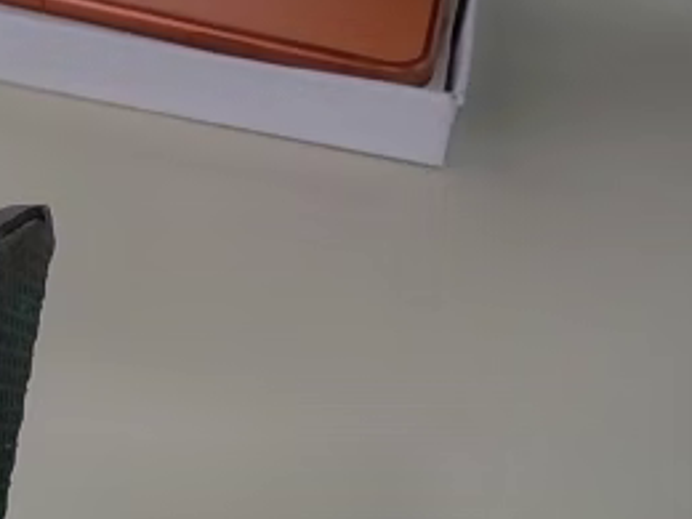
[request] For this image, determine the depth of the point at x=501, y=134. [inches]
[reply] around 10.6 inches
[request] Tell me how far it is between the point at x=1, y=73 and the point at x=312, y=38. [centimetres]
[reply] around 7.9 centimetres
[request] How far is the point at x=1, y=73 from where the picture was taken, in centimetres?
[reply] around 25.7 centimetres
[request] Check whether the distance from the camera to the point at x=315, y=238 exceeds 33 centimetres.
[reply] no
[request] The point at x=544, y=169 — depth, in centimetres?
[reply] around 26.0 centimetres
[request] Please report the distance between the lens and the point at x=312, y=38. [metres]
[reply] around 0.250 metres
